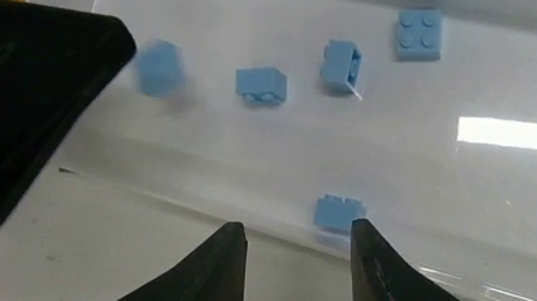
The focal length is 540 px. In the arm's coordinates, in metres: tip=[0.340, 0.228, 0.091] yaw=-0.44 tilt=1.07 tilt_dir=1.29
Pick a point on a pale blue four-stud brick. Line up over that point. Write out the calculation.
Pale blue four-stud brick: pixel (343, 59)
Where the gripper would land: (351, 240)
Gap right in the picture ≈ 0.003 m
Gap up in the picture ≈ 0.066 m
Picture right, in the arm's axes = (cos(yaw), sin(yaw)) = (cos(-0.44), sin(-0.44)) = (0.905, -0.426)
Picture up, in the arm's axes = (-sin(yaw), cos(yaw)) = (0.426, 0.905)
Move = gap right * picture right + gap up * picture up = 0.003 * (0.905, -0.426) + 0.066 * (0.426, 0.905) = (0.031, 0.058) m
Target = tip + move = (0.340, 0.228) + (0.031, 0.058) = (0.371, 0.286) m
Length of the move = sqrt(0.031^2 + 0.058^2) = 0.066 m
Already lined up (within 0.02 m)? 0.066 >= 0.02, so no
